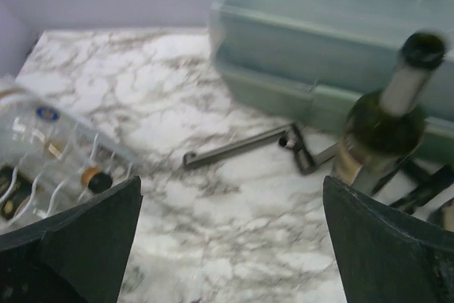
**Question:** gripper needs to line up with the bottle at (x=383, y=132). which way should it move sideways, left or right? Answer in JSON.
**Answer:** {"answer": "right"}

**Question:** Given the bottle, is the dark label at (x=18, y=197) left or right of it in the image? Answer in JSON.
**Answer:** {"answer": "left"}

**Question:** From what you can see on screen, is the dark label up or down from the bottle? Answer in JSON.
**Answer:** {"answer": "down"}

**Question:** Relative to where the dark label is, is the bottle farther from the lens or closer to it? Answer in JSON.
**Answer:** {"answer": "closer"}

